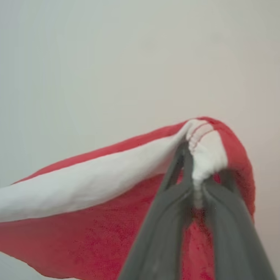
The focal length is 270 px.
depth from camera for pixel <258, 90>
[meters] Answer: 0.308 m.
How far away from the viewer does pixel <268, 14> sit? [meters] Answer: 0.278 m.
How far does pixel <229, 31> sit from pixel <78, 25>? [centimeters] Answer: 24.6 cm.
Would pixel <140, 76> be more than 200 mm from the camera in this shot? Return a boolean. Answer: True
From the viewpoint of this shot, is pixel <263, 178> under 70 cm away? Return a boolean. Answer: True
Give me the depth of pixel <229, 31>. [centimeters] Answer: 31.3 cm.
